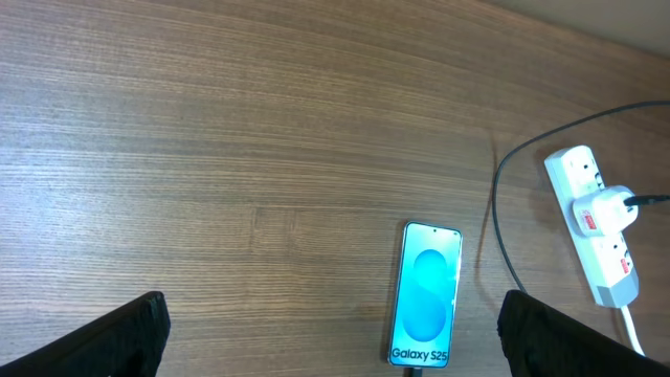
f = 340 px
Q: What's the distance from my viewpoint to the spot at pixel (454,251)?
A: 14.7 inches
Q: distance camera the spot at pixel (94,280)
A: 11.0 inches
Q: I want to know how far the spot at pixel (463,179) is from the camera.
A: 15.7 inches
